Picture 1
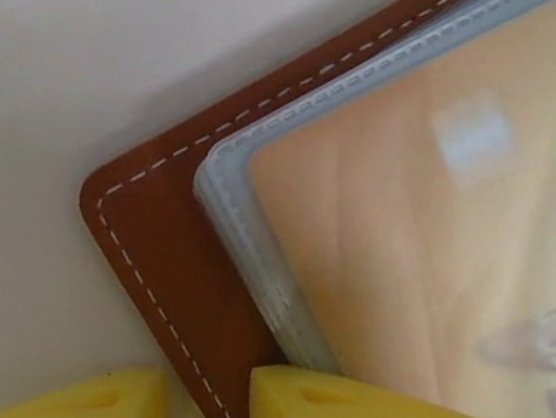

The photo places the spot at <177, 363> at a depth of 8.5 cm.
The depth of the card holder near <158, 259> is 8.1 cm.
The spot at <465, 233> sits 8.3 cm from the camera.
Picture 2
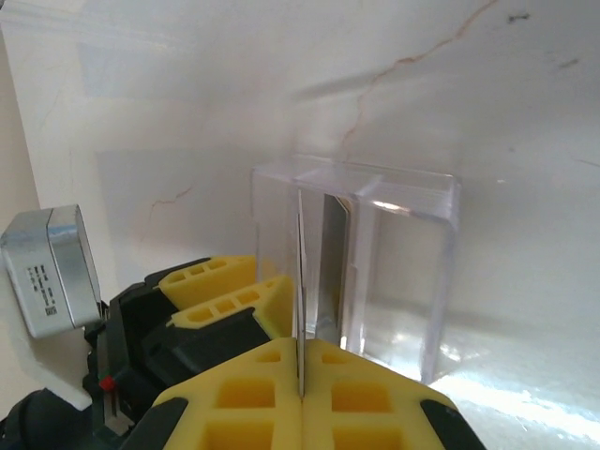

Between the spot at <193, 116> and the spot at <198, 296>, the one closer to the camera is the spot at <198, 296>.
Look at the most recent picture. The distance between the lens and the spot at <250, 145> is 23.3 cm.
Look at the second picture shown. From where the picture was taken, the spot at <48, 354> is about 15.4 cm away.
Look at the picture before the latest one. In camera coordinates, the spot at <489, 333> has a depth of 8.7 cm.
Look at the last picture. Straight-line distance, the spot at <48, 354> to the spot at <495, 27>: 21.8 cm.
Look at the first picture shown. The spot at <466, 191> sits 8.2 cm from the camera.
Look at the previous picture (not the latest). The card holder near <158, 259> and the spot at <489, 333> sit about 4.1 cm from each other.
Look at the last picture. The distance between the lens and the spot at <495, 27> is 13.2 cm.
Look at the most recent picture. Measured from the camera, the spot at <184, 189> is 29.6 cm away.
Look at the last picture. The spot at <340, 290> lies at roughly 19.9 cm from the camera.
